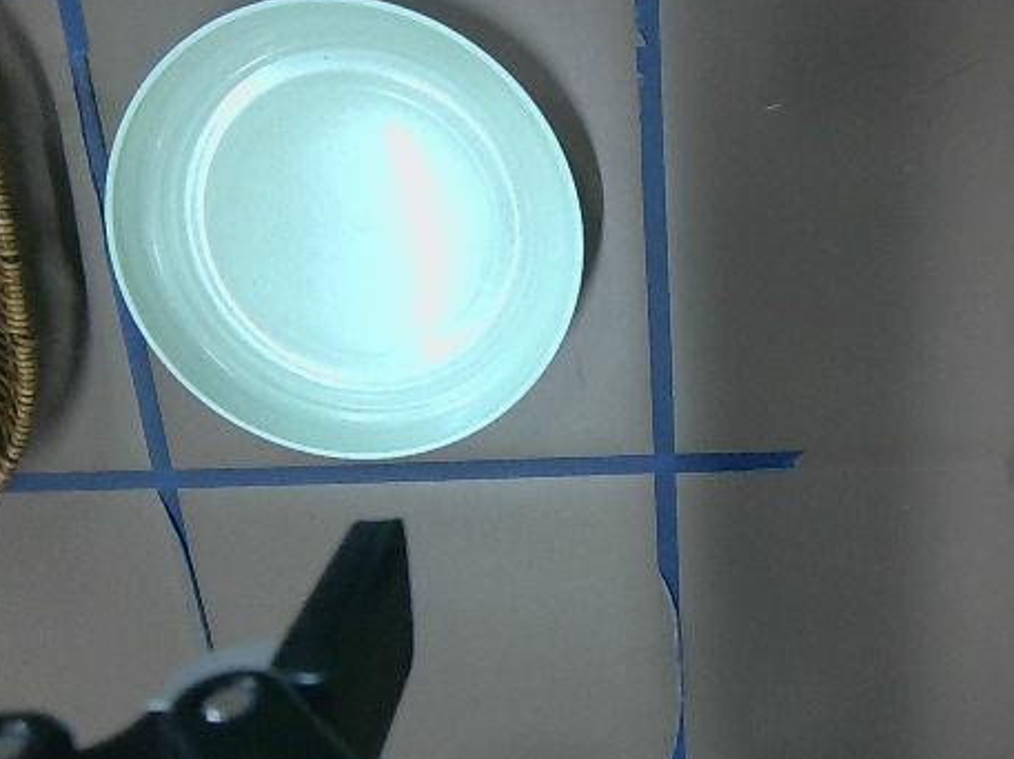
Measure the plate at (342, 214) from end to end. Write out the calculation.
Physical size ~ 19.7 cm
Endpoints: (170, 54), (515, 399)
Apparent size = sqrt((515 - 170)**2 + (399 - 54)**2) = 488 px
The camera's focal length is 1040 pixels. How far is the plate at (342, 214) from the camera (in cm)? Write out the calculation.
Depth = focal length * physical size / apparent size = 1040 * 19.7 / 488 = 42.0 cm
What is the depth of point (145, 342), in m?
0.474
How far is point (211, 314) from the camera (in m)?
0.455
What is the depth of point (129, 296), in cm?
43.8
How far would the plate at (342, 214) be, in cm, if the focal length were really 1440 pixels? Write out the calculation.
Depth = focal length * physical size / apparent size = 1440 * 19.7 / 488 = 58.1 cm
